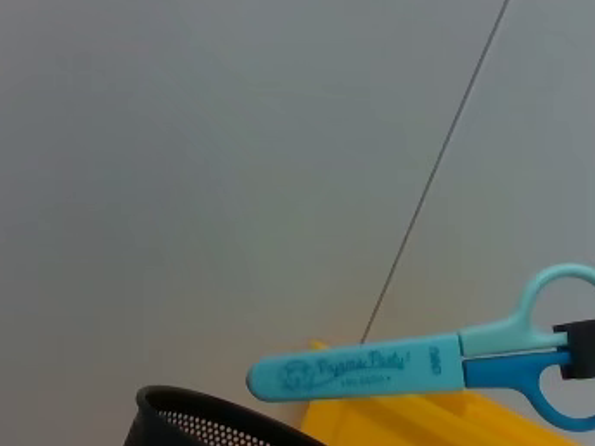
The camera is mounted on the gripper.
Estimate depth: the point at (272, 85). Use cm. Along the camera's viewing axis, the point at (272, 85) is 47.9cm out.
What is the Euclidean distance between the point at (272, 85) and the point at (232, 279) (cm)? In the real scene, the point at (272, 85) and the point at (232, 279) are separated by 9.2cm, point to point.
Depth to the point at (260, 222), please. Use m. The point at (260, 222) is at a depth of 0.495m.
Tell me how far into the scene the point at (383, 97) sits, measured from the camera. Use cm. Along the camera's viewing axis, the point at (383, 97) is 52.3cm out.
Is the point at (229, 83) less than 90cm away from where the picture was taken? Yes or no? Yes
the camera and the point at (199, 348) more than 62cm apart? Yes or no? No
